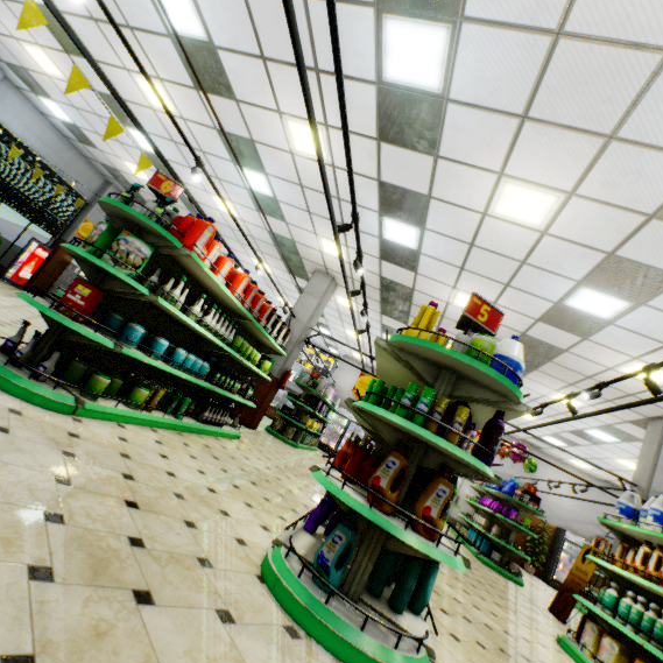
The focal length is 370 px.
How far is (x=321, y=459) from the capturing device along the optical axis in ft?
44.5

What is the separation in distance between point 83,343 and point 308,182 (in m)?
5.22

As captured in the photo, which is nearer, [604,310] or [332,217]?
[332,217]

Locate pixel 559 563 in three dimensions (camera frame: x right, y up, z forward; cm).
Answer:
(950, -963, 1651)

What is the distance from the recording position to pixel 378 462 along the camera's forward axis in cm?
396

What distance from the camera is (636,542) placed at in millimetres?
5667

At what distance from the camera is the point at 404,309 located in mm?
10818

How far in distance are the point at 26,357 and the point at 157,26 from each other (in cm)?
538

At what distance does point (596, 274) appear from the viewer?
19.2 feet

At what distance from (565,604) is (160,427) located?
30.1 ft

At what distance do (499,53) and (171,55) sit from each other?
517 centimetres

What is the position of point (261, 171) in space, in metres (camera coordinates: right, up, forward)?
(-1.51, 3.45, 7.80)

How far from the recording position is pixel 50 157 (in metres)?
11.7

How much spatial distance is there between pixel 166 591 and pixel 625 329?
780cm

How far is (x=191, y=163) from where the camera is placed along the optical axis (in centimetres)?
904

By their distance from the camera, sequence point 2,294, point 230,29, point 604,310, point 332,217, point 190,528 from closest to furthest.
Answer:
point 190,528, point 332,217, point 230,29, point 604,310, point 2,294

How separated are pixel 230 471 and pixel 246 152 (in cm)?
607

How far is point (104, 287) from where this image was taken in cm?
366

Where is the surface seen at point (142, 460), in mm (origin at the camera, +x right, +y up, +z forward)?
(-1691, -1145, 3313)

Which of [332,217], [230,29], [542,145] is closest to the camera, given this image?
[332,217]

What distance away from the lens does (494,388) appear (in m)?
2.82

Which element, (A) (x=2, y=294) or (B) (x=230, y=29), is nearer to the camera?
(B) (x=230, y=29)

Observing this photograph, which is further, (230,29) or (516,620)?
(516,620)
